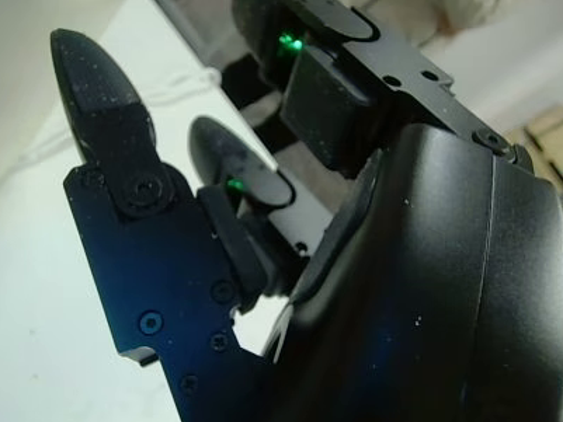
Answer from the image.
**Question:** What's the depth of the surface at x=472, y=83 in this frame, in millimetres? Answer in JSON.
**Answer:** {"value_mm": 3406}

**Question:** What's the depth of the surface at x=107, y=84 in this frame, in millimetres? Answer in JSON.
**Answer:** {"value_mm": 87}

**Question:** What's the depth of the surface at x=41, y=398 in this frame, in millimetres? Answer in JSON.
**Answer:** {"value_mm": 217}

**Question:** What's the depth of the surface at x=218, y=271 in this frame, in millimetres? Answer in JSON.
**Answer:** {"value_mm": 76}

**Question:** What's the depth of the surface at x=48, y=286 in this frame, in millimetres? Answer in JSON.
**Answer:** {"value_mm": 254}

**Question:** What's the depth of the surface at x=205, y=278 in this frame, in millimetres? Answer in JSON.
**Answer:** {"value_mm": 76}

